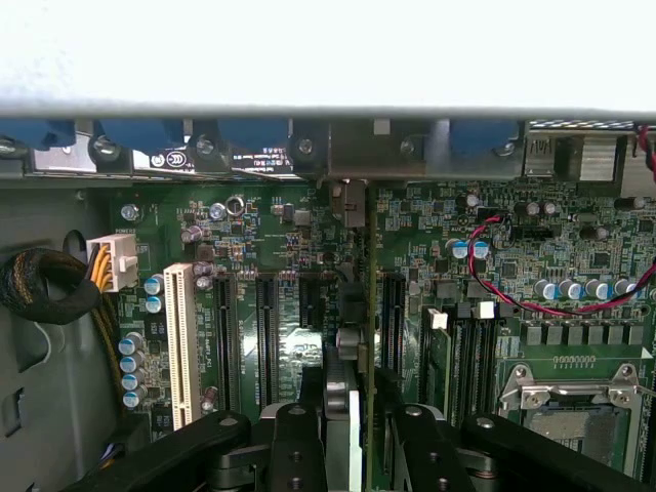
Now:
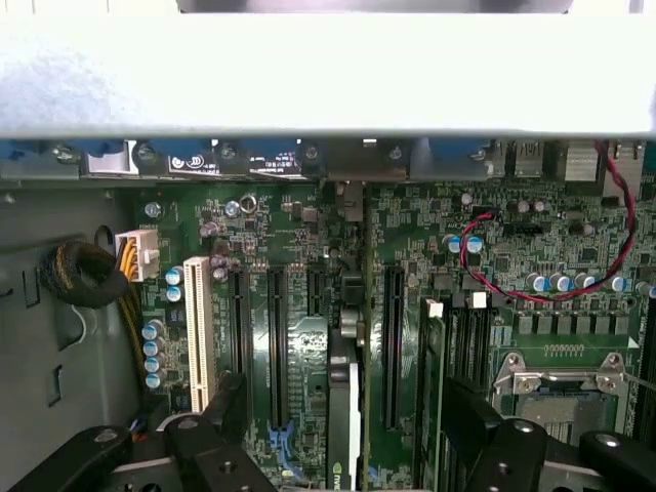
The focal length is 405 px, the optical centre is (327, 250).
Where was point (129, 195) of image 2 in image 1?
[104, 196]
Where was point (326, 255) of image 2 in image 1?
[320, 262]
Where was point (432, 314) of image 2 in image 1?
[435, 325]
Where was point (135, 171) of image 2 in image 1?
[94, 168]
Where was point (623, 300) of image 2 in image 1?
[637, 308]
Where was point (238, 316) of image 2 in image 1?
[224, 328]
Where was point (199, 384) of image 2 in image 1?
[182, 403]
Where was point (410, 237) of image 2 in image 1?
[411, 241]
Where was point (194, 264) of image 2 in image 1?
[175, 272]
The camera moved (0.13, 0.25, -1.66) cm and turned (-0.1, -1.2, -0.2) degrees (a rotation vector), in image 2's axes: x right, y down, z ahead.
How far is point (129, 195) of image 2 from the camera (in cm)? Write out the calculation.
Match in image 1: (104, 196)
Lens distortion: small
Corrected for the turn = (104, 196) rotated by (0.1, 1.2, 0.2) degrees = (115, 195)
Shift in x = 115 - 129 = -14 px
Pixels from centre = 115 - 327 = -212 px
Depth = (focal length × move right - pixels from centre × move ahead) / shift = (405 × 0.13 - (-212) × (-1.66)) / (-14) = (52.65 - 351.92) / (-14) = -299.27 / (-14) = 21.4 cm
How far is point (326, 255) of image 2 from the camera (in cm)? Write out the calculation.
Match in image 1: (320, 262)
Lens distortion: small
Corrected for the turn = (320, 262) rotated by (0.1, 1.2, 0.2) degrees = (328, 261)
Shift in y = 261 - 255 = 6 px, too small to triangulate
Depth ≈ 21.1 cm
